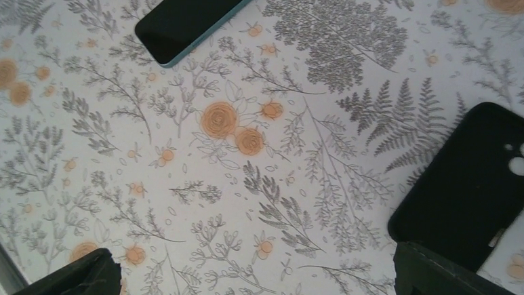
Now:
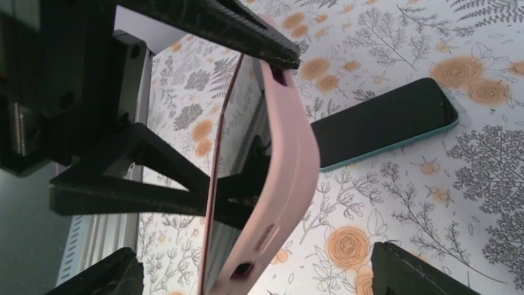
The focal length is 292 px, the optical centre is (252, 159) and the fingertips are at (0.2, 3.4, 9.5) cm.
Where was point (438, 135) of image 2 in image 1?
[251, 0]
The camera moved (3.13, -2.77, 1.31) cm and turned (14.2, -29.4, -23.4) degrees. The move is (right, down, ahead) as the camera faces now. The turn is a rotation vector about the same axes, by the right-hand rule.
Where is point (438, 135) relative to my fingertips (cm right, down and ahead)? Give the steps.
Match in image 1: (251, 0)
Lens distortion: small
Without the rotation = (251, 0) rotated by (-14.2, 29.4, 23.4) degrees = (462, 109)
Disparity in y = 109 - 135 = -26 px
Pixels from centre = 109 - 159 = -50 px
Depth = (focal length * move down - pixels from centre * move ahead) / disparity = (292 * (-2.77) - (-50) * 1.31) / (-26) = (-808.84 - (-65.5)) / (-26) = -743.34 / (-26) = 28.6 cm
Right of the camera ≈ 18.4 cm
Down from the camera ≈ -2.4 cm
Offset = (right, down, depth) - fingertips = (18.4, -2.4, 28.6) - (0.2, 3.4, 9.5) = (18.2, -5.8, 19.1) cm
Between the fingers? no
